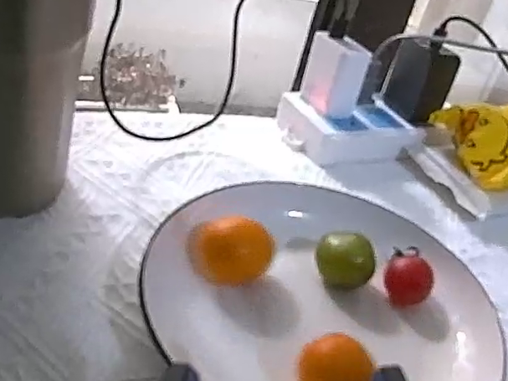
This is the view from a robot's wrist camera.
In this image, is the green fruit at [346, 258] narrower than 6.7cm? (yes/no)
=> yes
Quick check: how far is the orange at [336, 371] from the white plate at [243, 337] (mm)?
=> 57mm
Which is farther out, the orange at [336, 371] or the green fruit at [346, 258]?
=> the green fruit
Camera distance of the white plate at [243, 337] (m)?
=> 0.233m
